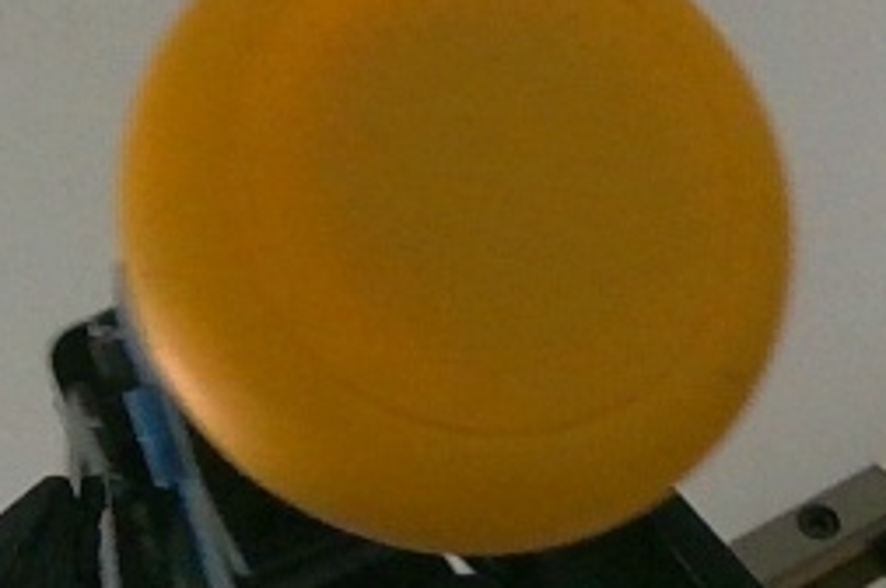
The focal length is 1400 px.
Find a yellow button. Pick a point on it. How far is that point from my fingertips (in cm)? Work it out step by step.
Where the fingertips would meet: pixel (598, 484), depth ≈ 10.0 cm
Yellow button: pixel (453, 197), depth ≈ 7.7 cm
Ahead = object depth - fingertip depth = 7.7 - 10.0 = -2.3 cm
Right of the fingertips ≈ -1.0 cm
Down from the fingertips ≈ -2.1 cm
Total distance = √(ahead² + right² + down²) = √((-2.3)² + (-1.0)² + (-2.1)²) = 3.3 cm
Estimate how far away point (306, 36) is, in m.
0.077
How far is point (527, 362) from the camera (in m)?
0.076
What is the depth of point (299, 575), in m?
0.147
